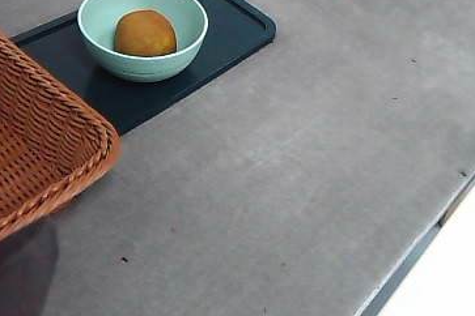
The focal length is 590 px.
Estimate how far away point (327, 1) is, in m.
0.741
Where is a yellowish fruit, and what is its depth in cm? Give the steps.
Position in the image: (145, 33)
Opposite edges: (115, 33), (174, 33)
Apparent size = 174 - 115 = 59 px
Real size: about 5.6 cm
Depth = focal length * real size / apparent size = 590 * 5.6 / 59 = 56.0 cm
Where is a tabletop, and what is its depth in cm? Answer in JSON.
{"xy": [374, 8], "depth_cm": 74.8}
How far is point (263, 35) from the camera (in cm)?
66.7
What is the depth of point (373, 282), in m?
0.472
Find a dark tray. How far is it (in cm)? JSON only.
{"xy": [230, 29], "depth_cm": 66.8}
